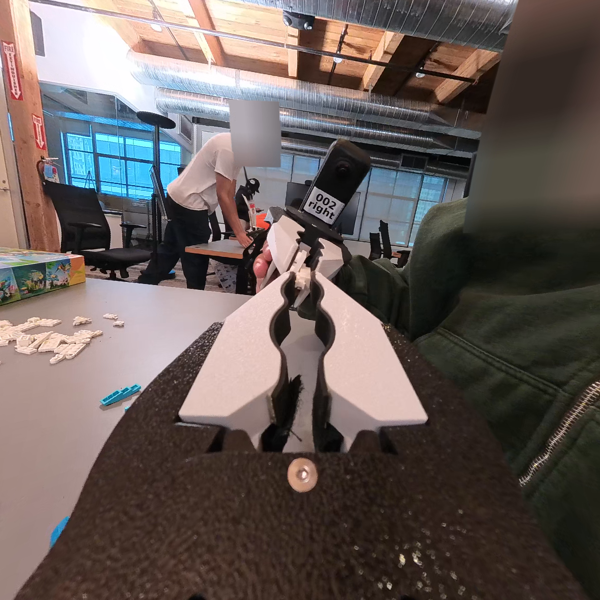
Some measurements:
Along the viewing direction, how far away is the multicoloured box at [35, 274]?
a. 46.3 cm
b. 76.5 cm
a
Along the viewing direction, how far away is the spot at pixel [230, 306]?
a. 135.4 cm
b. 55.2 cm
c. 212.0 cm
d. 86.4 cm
b
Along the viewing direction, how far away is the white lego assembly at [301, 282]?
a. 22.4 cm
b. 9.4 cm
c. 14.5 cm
c
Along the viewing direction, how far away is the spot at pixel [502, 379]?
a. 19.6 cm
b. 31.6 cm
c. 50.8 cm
a
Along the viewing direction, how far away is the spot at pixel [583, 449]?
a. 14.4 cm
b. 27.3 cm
a
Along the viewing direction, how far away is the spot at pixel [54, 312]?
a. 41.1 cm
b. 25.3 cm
a
